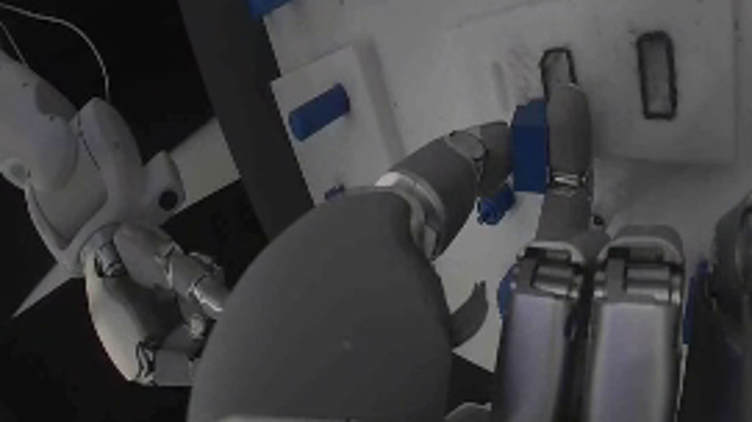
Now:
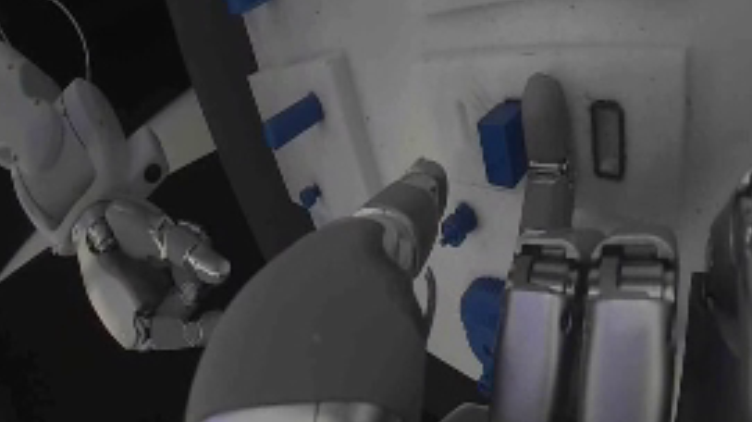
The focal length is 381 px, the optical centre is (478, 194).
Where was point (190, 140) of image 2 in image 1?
[209, 171]
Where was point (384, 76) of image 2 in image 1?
[413, 55]
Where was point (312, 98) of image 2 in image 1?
[338, 89]
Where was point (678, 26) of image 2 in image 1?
out of view
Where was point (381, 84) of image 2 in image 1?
[410, 65]
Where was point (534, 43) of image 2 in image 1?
out of view
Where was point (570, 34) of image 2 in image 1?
out of view
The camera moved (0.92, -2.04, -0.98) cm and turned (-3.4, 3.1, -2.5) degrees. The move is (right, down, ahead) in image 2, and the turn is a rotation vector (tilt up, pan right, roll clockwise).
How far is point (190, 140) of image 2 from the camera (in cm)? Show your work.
Match in image 1: (209, 171)
Lens distortion: too large to triangulate
Estimated depth ~ 118.1 cm
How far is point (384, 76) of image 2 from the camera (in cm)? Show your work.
Match in image 1: (413, 55)
Lens distortion: too large to triangulate
Estimated depth ~ 19.9 cm
